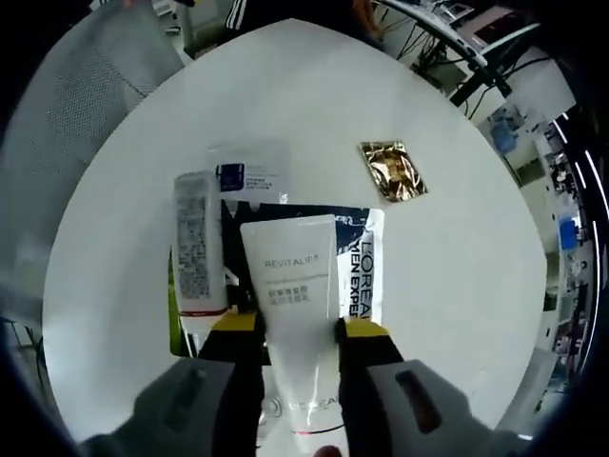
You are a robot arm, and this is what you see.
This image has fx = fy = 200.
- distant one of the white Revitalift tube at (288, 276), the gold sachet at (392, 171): The gold sachet.
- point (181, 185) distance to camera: 10.1 cm.
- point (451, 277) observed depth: 16.2 cm.
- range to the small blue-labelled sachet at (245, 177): 14.2 cm.
